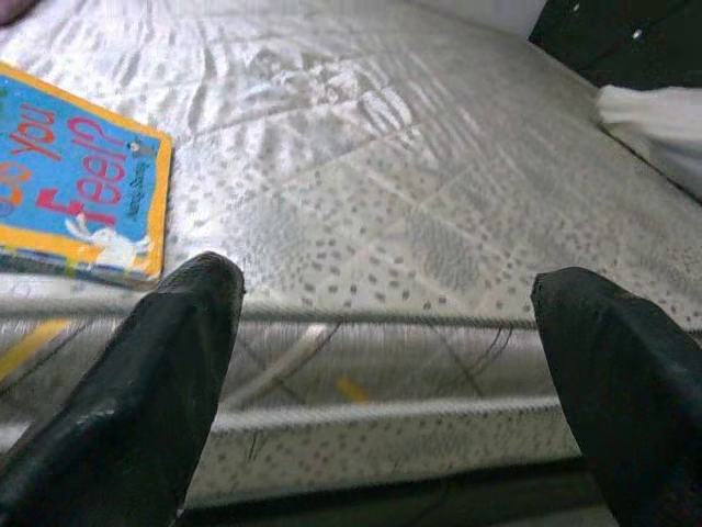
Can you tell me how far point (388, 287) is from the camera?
0.339 meters

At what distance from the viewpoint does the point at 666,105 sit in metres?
0.867

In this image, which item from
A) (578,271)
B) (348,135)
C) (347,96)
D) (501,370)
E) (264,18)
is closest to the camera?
(578,271)

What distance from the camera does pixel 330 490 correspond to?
41.3 cm

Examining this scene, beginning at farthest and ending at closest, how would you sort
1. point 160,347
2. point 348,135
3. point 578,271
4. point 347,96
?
1. point 347,96
2. point 348,135
3. point 578,271
4. point 160,347

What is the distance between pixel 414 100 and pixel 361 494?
21.54 inches

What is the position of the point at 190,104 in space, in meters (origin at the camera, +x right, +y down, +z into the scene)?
(-0.168, -0.161, 0.461)

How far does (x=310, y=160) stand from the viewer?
1.471ft

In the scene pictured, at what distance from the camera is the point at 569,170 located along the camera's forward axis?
0.682 m

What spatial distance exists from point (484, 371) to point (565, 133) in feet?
2.200

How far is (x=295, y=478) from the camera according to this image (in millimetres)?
374

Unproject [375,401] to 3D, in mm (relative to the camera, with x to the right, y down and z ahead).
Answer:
(17, 102, 323)

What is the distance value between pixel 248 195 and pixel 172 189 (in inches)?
2.31

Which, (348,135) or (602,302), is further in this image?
(348,135)

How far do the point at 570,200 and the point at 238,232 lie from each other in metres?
0.459

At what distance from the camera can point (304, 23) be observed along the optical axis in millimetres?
828

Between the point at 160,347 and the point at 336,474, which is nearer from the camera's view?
the point at 160,347

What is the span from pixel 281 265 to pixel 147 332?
0.256 metres

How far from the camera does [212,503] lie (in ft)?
1.219

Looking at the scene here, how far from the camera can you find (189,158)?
0.388m

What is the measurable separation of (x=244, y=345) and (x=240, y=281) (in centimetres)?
18.3

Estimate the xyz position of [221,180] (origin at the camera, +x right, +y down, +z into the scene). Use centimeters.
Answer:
(-11.1, -6.7, 37.6)

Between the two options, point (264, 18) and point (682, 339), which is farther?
point (264, 18)
